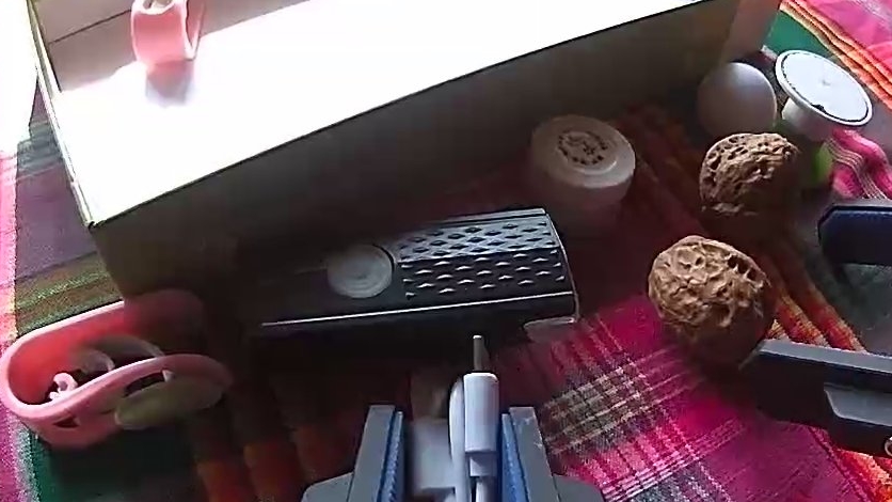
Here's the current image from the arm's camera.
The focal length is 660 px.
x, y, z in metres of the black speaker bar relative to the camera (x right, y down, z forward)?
[-0.004, 0.002, 0.129]

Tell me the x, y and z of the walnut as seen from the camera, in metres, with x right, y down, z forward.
[0.055, 0.006, 0.131]

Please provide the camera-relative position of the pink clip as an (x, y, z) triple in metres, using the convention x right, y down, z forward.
[-0.089, -0.077, 0.185]

